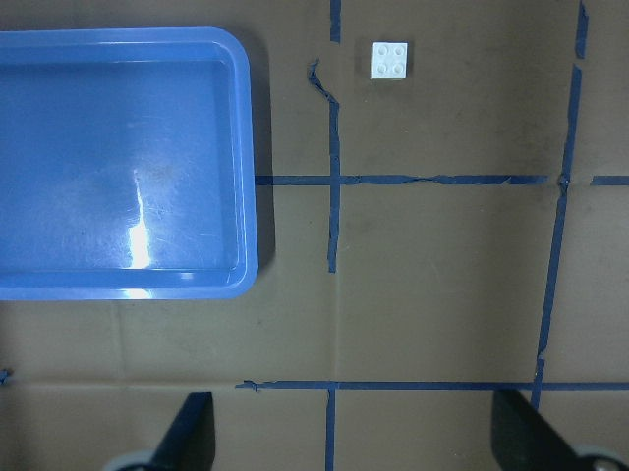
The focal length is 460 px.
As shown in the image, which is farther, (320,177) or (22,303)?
(22,303)

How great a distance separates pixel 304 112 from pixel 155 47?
0.498 feet

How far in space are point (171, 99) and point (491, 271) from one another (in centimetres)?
38.2

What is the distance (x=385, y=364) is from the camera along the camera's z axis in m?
0.527

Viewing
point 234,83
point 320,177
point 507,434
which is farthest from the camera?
point 320,177

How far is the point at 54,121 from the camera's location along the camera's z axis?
0.466 meters

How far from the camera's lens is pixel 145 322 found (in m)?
0.520

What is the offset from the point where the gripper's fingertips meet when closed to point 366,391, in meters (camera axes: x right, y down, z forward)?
(0.046, 0.125, 0.376)

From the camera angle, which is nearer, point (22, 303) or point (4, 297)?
point (4, 297)

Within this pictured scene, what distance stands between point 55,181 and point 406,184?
0.369 m

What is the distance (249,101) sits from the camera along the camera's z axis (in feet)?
1.418

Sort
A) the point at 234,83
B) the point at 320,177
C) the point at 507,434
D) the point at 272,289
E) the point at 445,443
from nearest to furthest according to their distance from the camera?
the point at 507,434
the point at 234,83
the point at 320,177
the point at 272,289
the point at 445,443

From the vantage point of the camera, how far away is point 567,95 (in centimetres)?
45.4

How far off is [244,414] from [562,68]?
51.1 centimetres

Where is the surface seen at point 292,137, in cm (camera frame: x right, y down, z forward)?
(-2.5, -10.0, 46.8)

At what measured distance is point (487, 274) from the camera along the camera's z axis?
1.639 ft

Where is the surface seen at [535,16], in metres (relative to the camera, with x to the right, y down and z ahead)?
(0.210, -0.211, 0.437)

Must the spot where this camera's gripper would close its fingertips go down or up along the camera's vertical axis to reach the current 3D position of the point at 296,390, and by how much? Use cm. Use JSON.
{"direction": "down", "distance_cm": 12.4}

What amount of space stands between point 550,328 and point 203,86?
17.98 inches

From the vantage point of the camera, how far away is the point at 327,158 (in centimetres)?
47.2

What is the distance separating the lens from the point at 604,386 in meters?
0.530

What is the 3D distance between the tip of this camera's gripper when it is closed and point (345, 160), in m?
0.341

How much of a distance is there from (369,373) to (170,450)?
1.453 ft

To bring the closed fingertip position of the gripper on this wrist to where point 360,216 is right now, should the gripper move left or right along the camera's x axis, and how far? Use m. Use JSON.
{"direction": "right", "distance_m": 0.035}

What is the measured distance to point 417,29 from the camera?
17.39 inches

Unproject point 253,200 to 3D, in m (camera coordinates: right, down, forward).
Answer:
(-0.063, -0.035, 0.456)

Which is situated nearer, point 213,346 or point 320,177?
point 320,177
